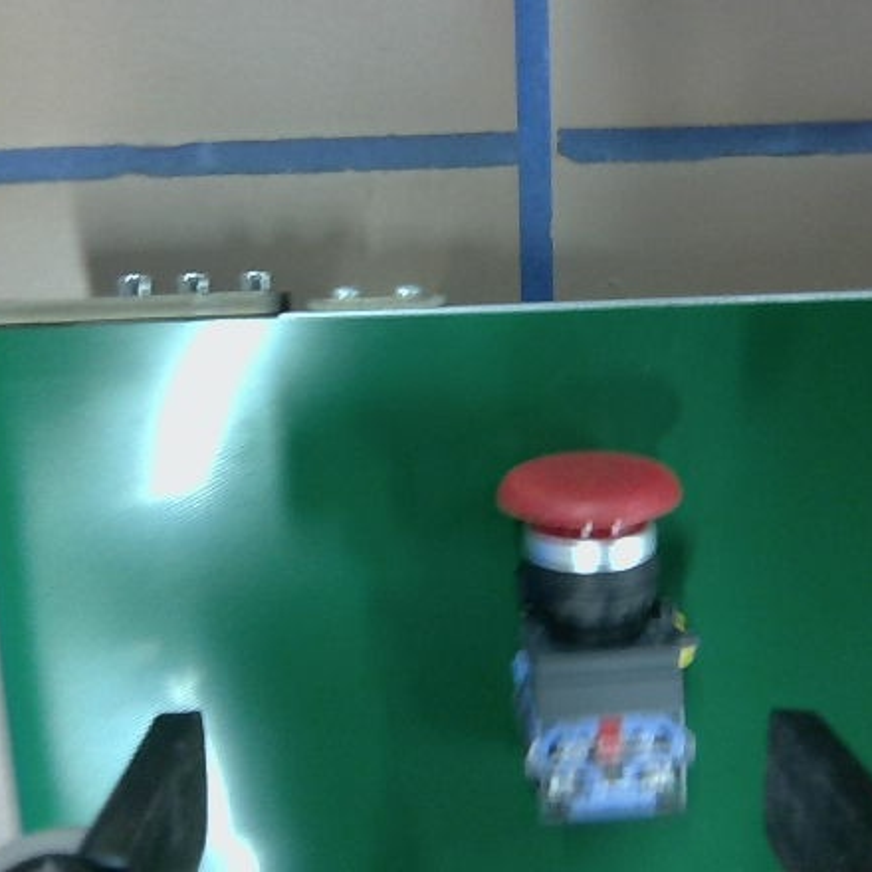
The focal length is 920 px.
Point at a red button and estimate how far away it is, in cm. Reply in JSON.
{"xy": [569, 494], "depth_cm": 20.7}
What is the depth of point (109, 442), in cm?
21.8
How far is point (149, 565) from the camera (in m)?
0.22
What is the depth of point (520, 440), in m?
0.22
